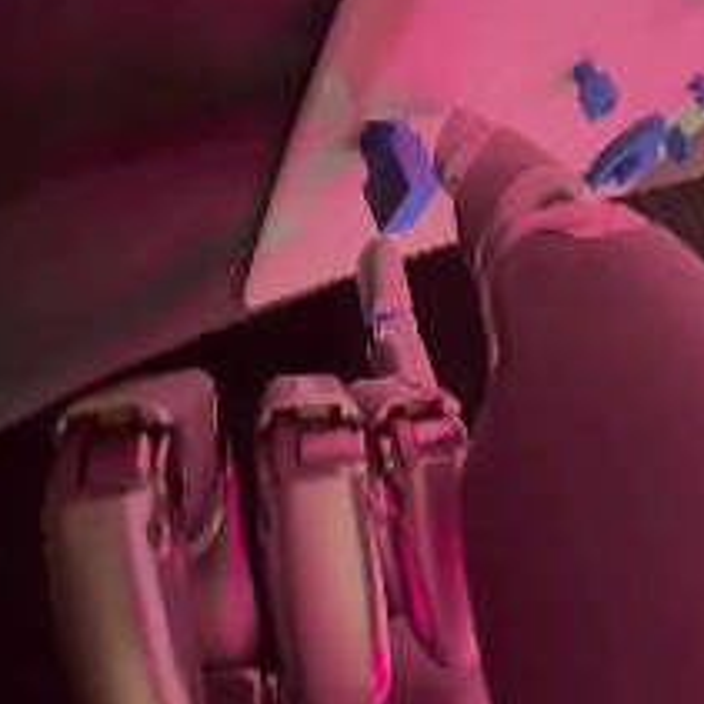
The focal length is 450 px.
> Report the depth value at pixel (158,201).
13.0 cm
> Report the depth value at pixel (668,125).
25.7 cm
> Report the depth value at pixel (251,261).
17.9 cm
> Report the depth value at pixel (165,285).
17.0 cm
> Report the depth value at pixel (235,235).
16.4 cm
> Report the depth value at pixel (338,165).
14.5 cm
